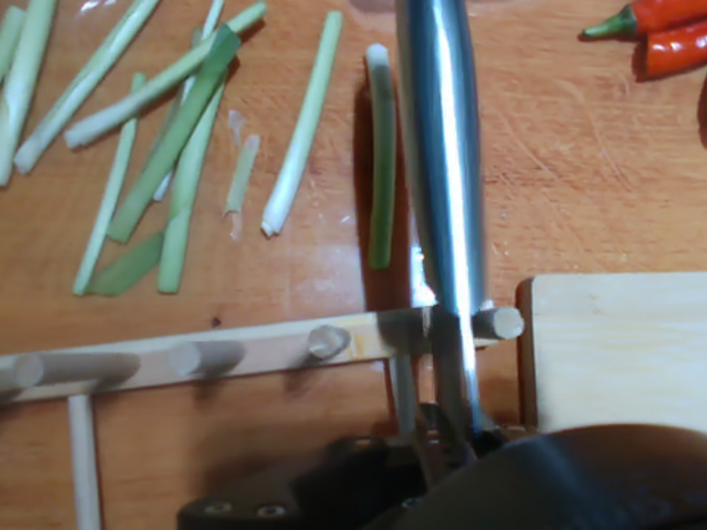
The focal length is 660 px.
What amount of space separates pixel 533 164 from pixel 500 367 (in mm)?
91

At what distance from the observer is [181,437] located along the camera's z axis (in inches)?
10.98

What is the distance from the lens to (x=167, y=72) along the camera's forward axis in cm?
28.7

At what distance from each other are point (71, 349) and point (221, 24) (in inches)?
6.18

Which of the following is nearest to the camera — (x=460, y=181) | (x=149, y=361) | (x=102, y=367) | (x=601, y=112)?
(x=460, y=181)

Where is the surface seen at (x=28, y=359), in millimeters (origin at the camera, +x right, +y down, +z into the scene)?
(-84, 25, 171)

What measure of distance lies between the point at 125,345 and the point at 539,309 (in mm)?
168

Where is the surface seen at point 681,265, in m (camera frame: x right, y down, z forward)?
(0.142, 0.000, 0.295)

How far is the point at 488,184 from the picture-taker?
297 mm

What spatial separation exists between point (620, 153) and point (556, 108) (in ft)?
0.12

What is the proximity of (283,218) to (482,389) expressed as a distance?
11.2 centimetres

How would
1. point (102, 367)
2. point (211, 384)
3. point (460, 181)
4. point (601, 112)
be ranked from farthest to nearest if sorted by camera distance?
1. point (601, 112)
2. point (211, 384)
3. point (102, 367)
4. point (460, 181)

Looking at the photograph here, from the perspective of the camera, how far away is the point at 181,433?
27.9 cm

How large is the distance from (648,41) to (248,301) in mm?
207

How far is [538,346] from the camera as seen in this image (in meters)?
0.27

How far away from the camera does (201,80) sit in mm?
284

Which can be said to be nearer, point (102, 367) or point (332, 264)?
point (102, 367)

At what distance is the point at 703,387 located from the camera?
271mm

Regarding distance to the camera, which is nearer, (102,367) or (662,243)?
(102,367)

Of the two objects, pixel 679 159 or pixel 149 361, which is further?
pixel 679 159

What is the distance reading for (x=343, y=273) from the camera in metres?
0.29

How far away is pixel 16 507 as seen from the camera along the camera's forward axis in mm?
273

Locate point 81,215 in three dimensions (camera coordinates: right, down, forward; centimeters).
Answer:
(-11.9, -2.2, 28.9)
